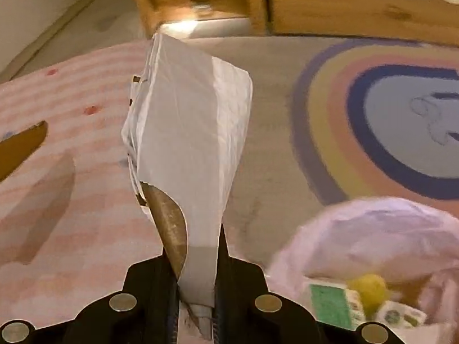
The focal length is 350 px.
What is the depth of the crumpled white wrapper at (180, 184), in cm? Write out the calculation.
Physical size ≈ 3.2 cm
Edges: (131, 176), (229, 193)
Apparent size = √((229 − 131)² + (193 − 176)²) = 99 px
Distance from the camera = focal length × physical size ÷ apparent size = 350 × 3.2 ÷ 99 = 11.3 cm
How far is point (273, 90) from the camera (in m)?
1.002
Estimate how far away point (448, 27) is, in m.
0.982
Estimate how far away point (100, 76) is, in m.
0.378
